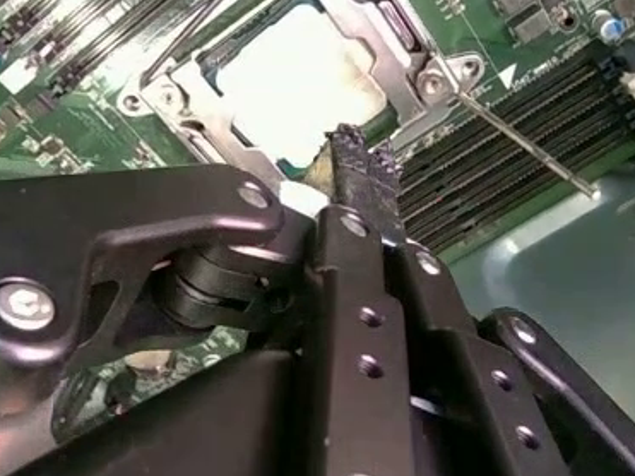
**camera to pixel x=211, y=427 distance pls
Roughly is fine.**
72 mm

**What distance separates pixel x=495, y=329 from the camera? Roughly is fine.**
116 mm

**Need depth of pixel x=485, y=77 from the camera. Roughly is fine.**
219 mm

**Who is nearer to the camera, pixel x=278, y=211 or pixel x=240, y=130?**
pixel x=278, y=211

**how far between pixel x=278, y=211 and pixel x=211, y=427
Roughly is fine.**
49 mm

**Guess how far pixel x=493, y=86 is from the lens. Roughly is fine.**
221 mm

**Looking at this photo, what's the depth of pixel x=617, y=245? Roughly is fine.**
221 mm

